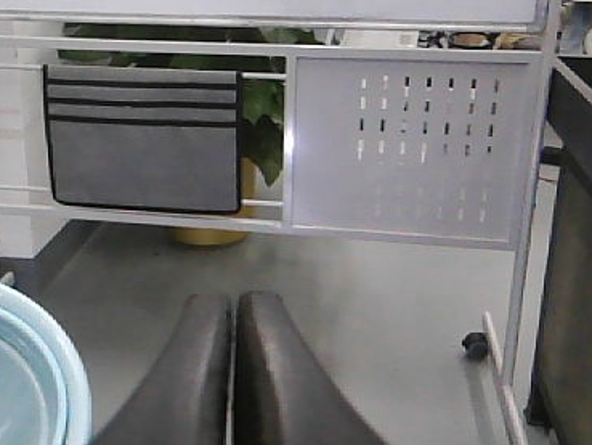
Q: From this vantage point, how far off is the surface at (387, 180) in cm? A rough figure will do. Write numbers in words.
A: One hundred fifty-five centimetres
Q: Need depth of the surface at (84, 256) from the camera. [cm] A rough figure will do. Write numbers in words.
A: Two hundred forty centimetres
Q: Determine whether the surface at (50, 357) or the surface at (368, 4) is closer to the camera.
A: The surface at (50, 357)
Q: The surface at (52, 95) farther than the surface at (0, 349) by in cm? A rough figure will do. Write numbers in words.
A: One hundred twenty-six centimetres
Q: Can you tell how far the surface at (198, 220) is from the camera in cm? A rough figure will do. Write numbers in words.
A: One hundred sixty-two centimetres
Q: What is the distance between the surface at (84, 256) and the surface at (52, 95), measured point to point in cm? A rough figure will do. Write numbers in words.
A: Ninety-four centimetres
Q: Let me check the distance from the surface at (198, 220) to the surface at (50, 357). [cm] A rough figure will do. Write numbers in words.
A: One hundred thirty-five centimetres
